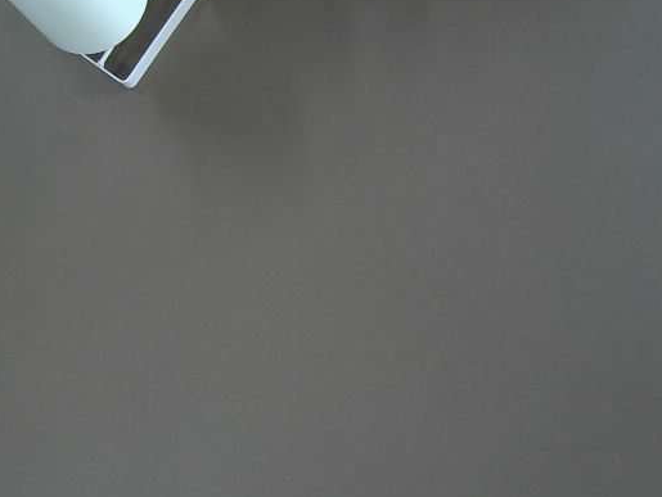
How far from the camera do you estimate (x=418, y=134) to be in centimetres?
42.7

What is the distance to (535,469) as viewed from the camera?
415 millimetres

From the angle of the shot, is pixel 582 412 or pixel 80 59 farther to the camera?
pixel 80 59

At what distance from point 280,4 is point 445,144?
0.157 meters

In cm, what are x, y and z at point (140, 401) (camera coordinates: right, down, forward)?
(-13.9, 11.2, 43.1)

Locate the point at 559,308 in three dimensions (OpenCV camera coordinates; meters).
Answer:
(0.157, 0.041, 0.417)

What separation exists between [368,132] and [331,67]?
0.180 feet

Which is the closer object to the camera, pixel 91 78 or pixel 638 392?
pixel 638 392

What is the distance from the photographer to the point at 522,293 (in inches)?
16.50

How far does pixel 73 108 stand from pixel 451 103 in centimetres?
27.8

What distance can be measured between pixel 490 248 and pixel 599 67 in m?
0.146

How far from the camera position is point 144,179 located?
43.7cm

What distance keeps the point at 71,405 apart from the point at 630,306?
0.403m

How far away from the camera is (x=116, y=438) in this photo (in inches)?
16.98

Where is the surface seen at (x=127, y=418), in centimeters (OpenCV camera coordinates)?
(-14.9, 12.4, 43.1)

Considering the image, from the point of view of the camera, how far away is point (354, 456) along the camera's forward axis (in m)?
0.421

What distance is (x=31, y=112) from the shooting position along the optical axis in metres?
0.443

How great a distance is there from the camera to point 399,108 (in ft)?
1.404

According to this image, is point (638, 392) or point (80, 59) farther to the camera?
point (80, 59)

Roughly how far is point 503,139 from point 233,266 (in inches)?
8.30

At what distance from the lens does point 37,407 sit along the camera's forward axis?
0.435m
